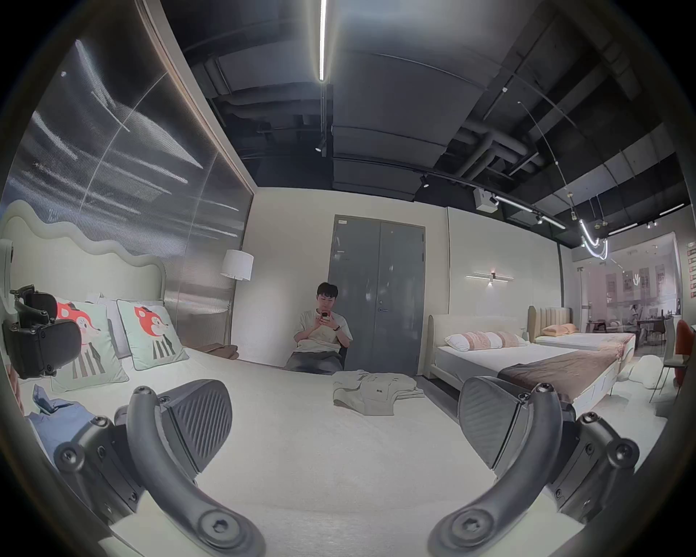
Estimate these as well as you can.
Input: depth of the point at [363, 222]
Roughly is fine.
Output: 121 in
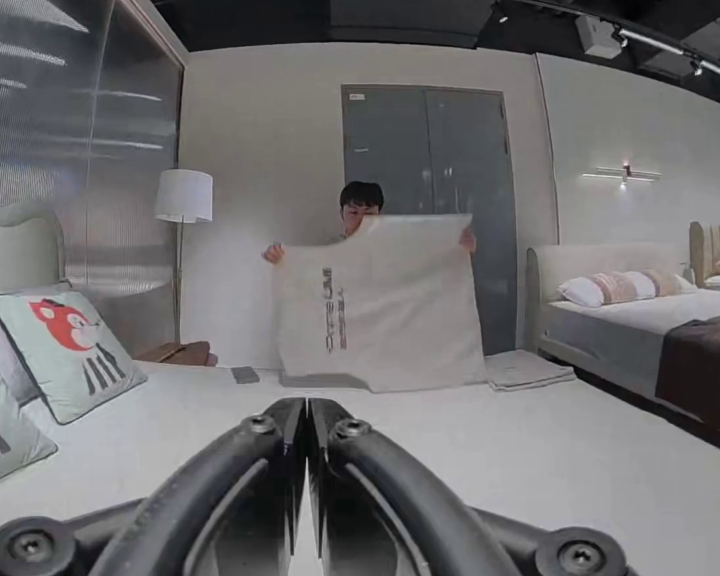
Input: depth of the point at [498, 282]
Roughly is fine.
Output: 121 in
